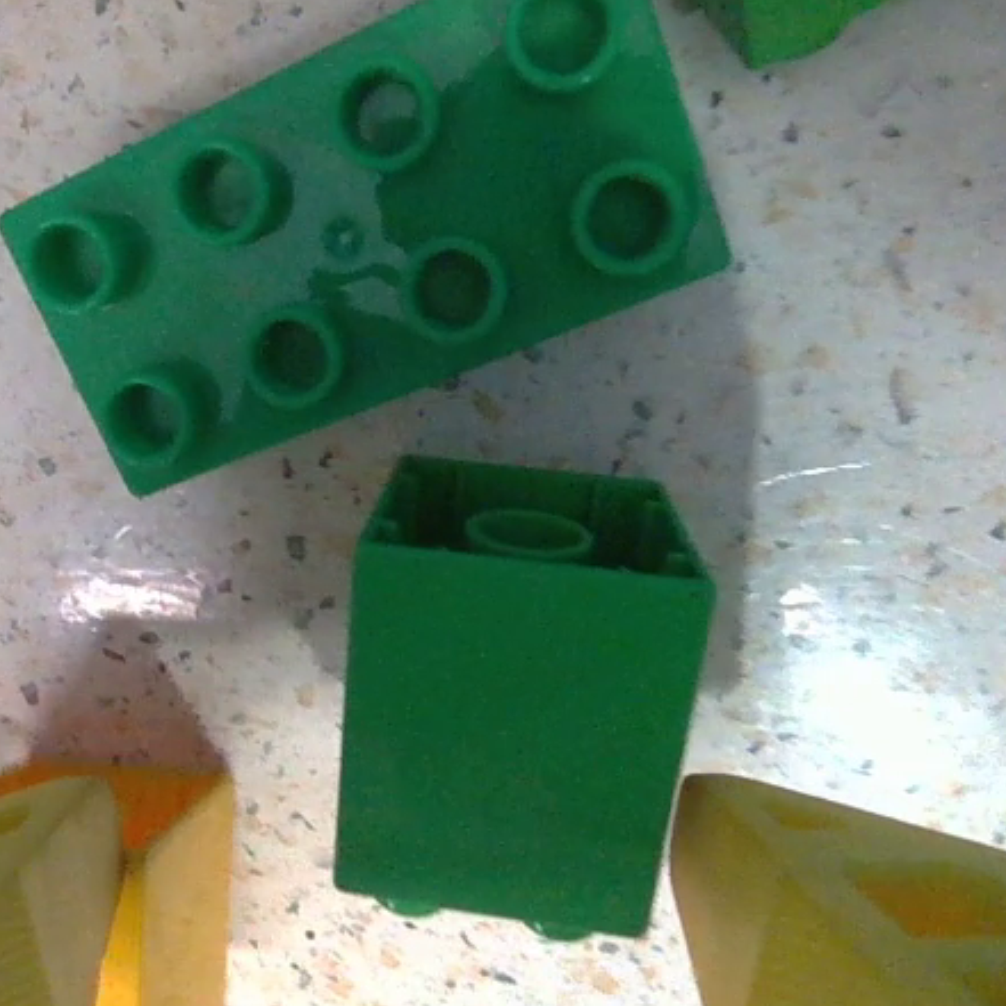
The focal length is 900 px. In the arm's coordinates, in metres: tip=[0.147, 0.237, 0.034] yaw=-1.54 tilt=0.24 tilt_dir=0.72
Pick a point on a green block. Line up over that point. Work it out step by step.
Green block: at (528, 690)
Spot straight below the gripper: (395, 824)
Gap right in the image ≈ 0.014 m
Gap up in the image ≈ 0.019 m
Image right, in the arm's axes = (cos(yaw), sin(yaw)) = (cos(-1.54), sin(-1.54)) = (0.031, -1.000)
Image up, in the arm's axes = (-sin(yaw), cos(yaw)) = (1.000, 0.031)
Move = gap right · image right + gap up · image up = 0.014 · (0.031, -1.000) + 0.019 · (1.000, 0.031) = (0.019, -0.013) m
New position = tip + move = (0.147, 0.237) + (0.019, -0.013) = (0.166, 0.224) m
Distance to move = √(0.019² + (-0.013)²) = 0.023 m
Lined up already (within 0.02 m)? 0.023 ≥ 0.02, so no
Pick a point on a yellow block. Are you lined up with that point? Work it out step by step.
Yellow block: at (169, 895)
Spot straight below the gripper: (395, 824)
Gap right in the image ≈ -0.029 m
Gap up in the image ≈ -0.018 m
Image right, in the arm's axes = (cos(yaw), sin(yaw)) = (cos(-1.54), sin(-1.54)) = (0.031, -1.000)
Image up, in the arm's axes = (-sin(yaw), cos(yaw)) = (1.000, 0.031)
Move = gap right · image right + gap up · image up = -0.029 · (0.031, -1.000) + (-0.018) · (1.000, 0.031) = (-0.019, 0.028) m
New position = tip + move = (0.147, 0.237) + (-0.019, 0.028) = (0.128, 0.265) m
Distance to move = √((-0.019)² + 0.028²) = 0.034 m
Lined up (within 0.02 m)? 0.034 ≥ 0.02, so no
